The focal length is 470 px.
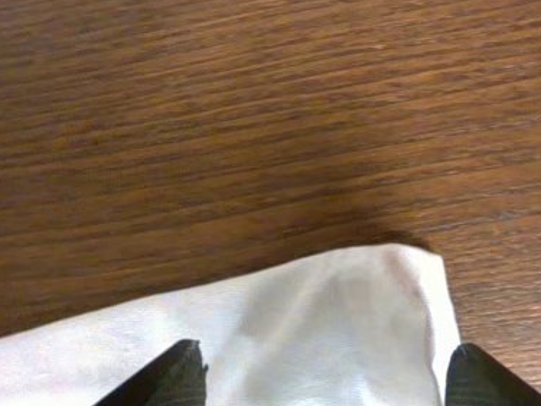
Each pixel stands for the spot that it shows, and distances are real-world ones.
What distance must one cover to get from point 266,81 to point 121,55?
40 millimetres

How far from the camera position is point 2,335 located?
129 millimetres

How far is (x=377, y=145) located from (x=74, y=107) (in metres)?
0.080

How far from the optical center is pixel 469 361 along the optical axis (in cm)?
8.0

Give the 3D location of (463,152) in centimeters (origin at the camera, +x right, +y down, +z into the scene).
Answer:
(4.7, -1.2, 10.9)

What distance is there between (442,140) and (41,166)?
10.4 cm

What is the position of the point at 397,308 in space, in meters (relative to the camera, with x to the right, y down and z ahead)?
(0.030, 0.025, 0.109)

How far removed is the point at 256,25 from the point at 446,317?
0.087m

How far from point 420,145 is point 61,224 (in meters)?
0.094

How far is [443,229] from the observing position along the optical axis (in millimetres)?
109

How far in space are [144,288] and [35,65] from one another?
2.64 inches

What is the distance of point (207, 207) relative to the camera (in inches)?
4.75

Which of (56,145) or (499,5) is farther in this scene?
(56,145)

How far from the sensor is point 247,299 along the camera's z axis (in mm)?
117

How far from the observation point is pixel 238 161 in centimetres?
12.0

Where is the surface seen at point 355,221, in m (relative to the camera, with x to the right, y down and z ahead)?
(0.021, 0.005, 0.113)

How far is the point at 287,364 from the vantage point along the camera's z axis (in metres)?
0.113

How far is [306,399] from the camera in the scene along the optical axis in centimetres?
11.2

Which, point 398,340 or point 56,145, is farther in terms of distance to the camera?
point 56,145

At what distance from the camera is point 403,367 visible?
0.354 ft
